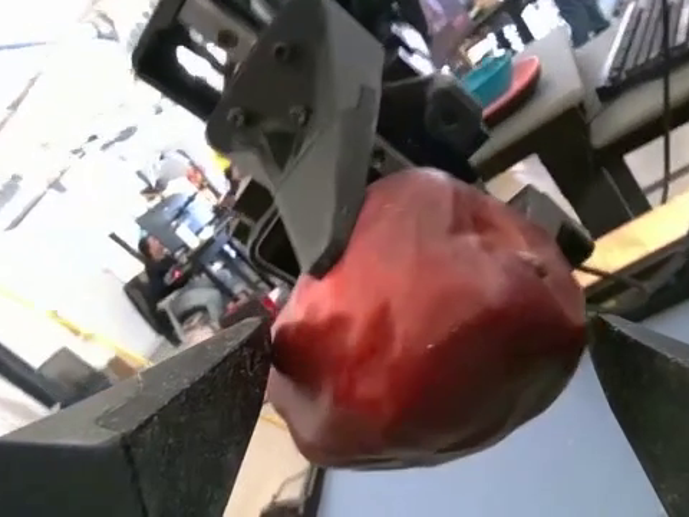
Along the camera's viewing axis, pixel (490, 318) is 81 millimeters out.
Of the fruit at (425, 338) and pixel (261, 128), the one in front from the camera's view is the fruit at (425, 338).
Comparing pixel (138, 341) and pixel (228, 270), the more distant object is pixel (138, 341).
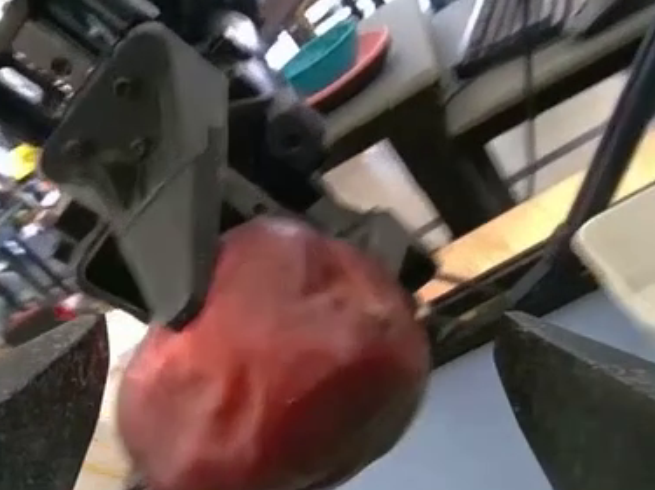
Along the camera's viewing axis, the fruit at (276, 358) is 111 millimeters out.
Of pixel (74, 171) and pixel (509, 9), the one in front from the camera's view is pixel (74, 171).
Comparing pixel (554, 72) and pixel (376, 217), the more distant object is pixel (554, 72).
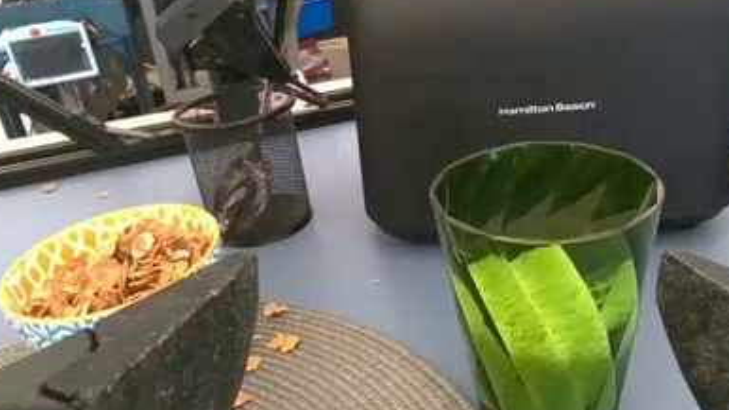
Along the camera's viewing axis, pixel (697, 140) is 344 millimeters out.
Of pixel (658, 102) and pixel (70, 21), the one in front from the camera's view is pixel (658, 102).
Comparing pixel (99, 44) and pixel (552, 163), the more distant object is pixel (99, 44).
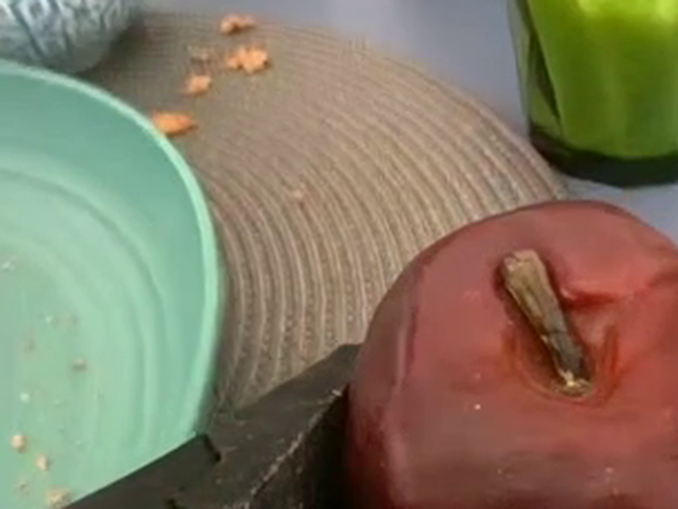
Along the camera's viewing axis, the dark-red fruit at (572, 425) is 72 millimeters out.
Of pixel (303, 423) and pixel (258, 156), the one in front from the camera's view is pixel (303, 423).
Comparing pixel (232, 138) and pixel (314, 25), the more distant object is pixel (314, 25).
